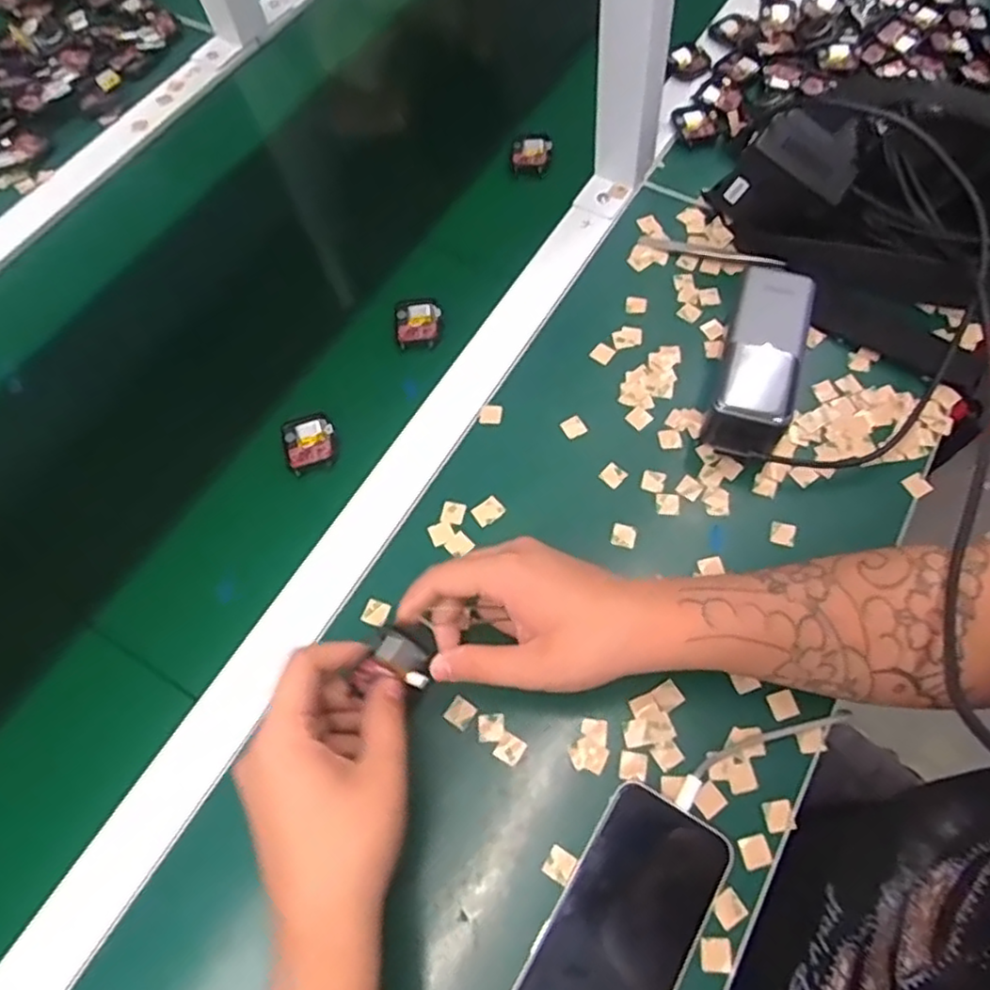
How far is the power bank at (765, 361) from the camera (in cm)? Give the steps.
Edges: (789, 271), (737, 455)
Physical size ≈ 13.5 cm
Size in pixels = √((789 − 737)² + (455 − 271)²) = 191 px
Focal length ≈ 690 px
Depth = focal length × physical size ÷ size in pixels = 690 × 13.5 ÷ 191 = 48.8 cm
